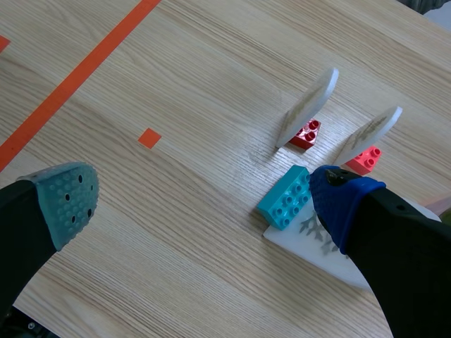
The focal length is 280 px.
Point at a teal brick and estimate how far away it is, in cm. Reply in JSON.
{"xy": [285, 199], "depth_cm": 28.4}
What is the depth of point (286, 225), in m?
0.287
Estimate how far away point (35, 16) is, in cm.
34.3
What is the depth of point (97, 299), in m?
0.269
